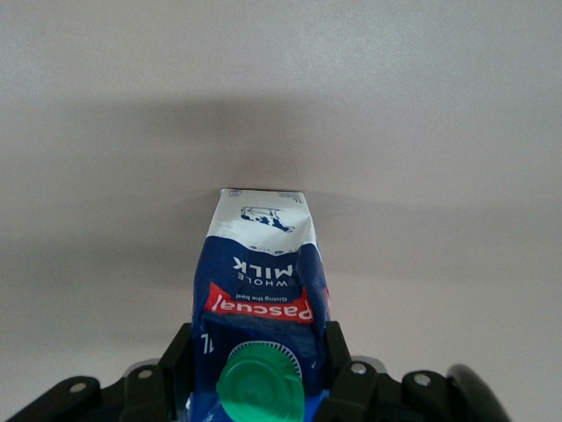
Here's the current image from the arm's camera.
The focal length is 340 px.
If I'm looking through this camera, how far away is the green cap seen at [261, 383] (inches)? Leave out the unit.

5.2

camera to the spot at [68, 338] distance pls
(in inches) Leave out the unit.

14.6

The spot at [294, 75] — depth (inches)? Leave out the unit.

10.8

How far from the camera would you say the spot at [195, 184] is (inches)? Leave out the unit.

12.1

